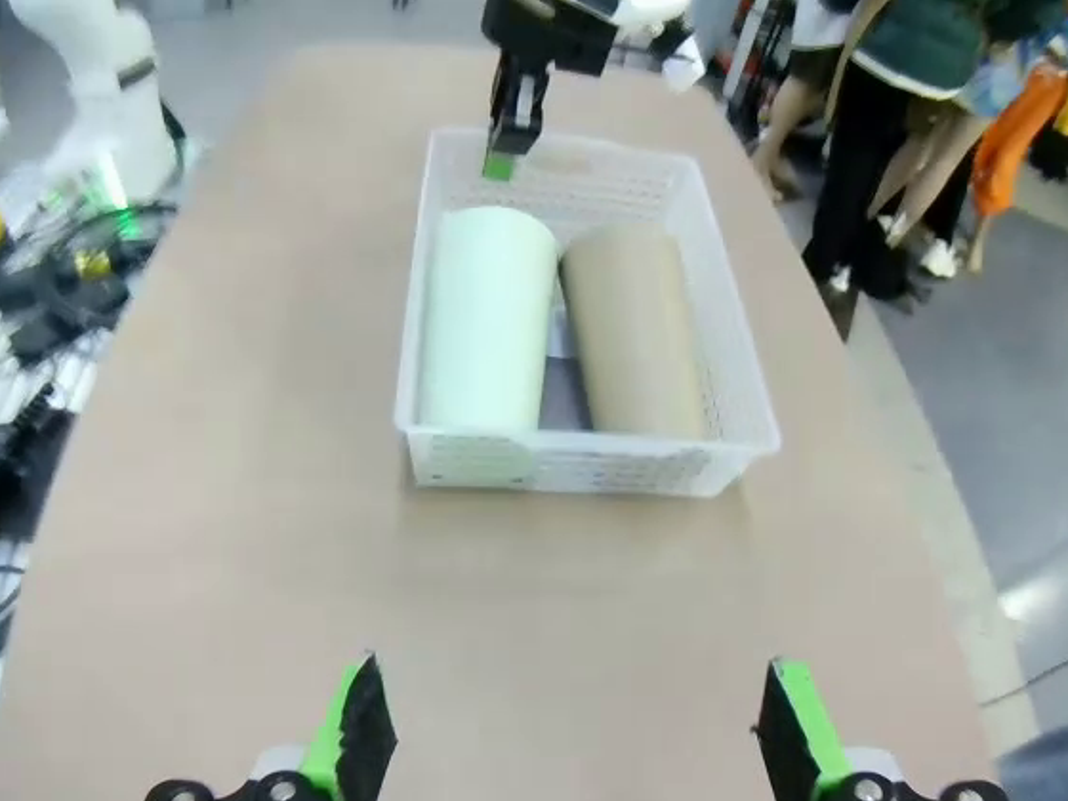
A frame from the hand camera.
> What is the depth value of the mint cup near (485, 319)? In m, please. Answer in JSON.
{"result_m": 0.387}
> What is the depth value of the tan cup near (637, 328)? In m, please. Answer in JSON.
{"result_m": 0.407}
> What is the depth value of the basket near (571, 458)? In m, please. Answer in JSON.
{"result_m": 0.383}
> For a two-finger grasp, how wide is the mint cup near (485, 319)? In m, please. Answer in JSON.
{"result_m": 0.073}
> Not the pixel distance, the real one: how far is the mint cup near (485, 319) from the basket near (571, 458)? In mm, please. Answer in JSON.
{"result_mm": 93}
